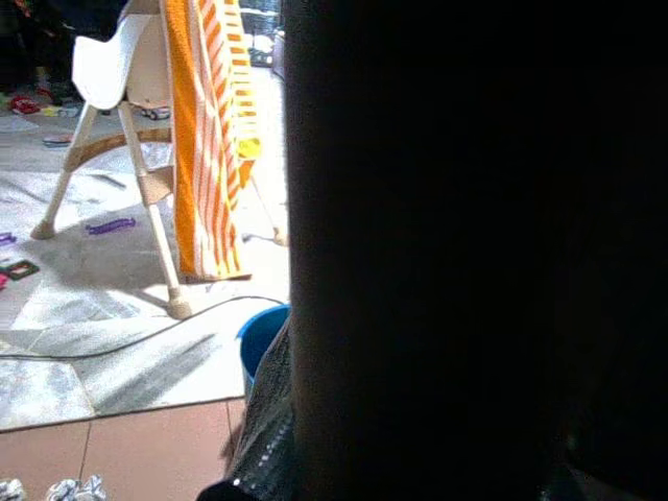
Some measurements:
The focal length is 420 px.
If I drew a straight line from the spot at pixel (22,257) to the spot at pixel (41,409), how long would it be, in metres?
about 0.618 m
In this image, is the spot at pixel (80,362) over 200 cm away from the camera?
no
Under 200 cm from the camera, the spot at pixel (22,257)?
yes
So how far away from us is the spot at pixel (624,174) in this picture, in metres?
about 0.050 m
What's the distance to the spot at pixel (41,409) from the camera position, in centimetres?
about 89.3 cm
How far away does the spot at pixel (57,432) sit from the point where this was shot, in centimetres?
about 85.8 cm
